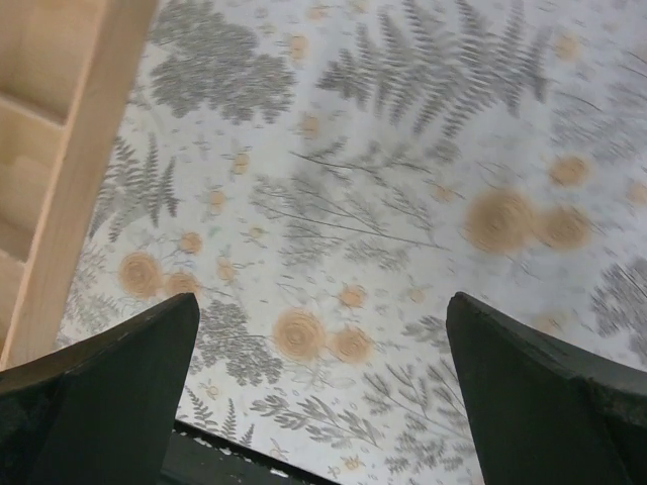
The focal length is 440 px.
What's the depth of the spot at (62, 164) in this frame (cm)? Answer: 31.9 cm.
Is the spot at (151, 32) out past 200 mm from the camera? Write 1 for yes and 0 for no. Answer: 1
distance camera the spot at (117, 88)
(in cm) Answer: 34.2 cm.
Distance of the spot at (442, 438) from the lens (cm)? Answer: 32.8 cm.
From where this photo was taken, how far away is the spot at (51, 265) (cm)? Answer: 35.1 cm.
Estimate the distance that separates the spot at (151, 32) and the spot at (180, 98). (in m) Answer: 0.058 m.
